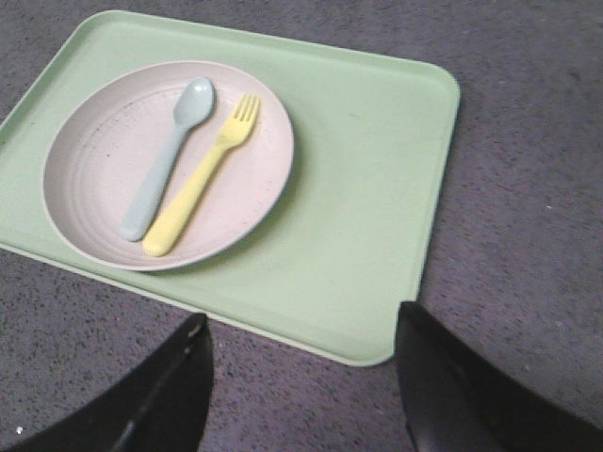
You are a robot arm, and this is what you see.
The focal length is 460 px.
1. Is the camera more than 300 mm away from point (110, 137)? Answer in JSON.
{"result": true}
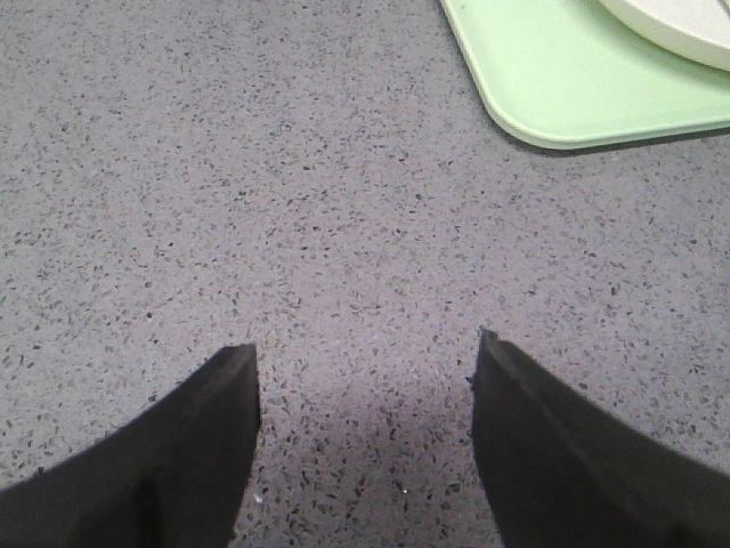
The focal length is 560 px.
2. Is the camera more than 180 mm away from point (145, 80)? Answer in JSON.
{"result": true}
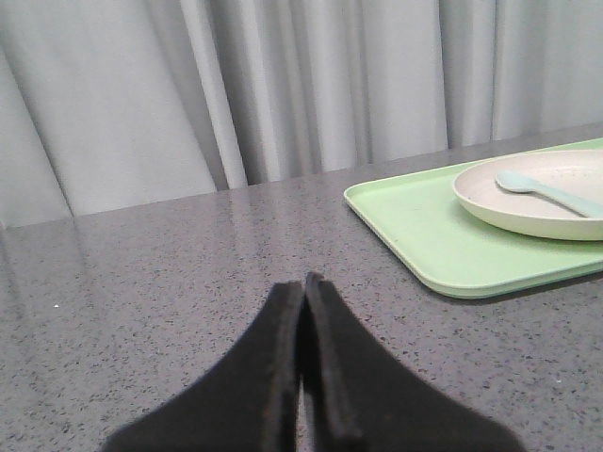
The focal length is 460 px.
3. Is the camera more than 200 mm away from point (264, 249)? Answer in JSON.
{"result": true}
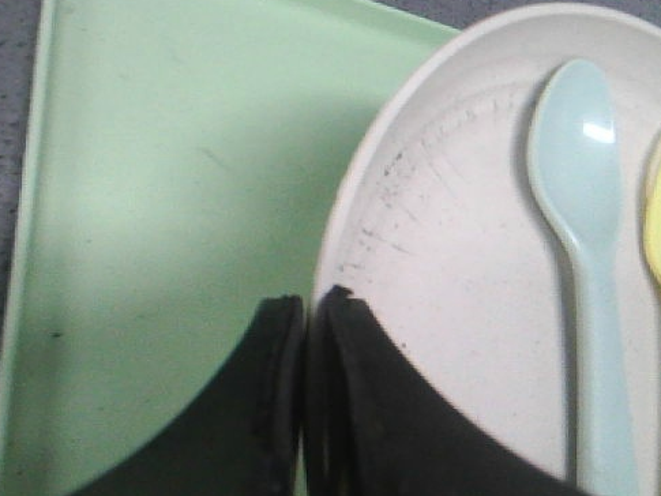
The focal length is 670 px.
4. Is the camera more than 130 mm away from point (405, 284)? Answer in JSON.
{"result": true}
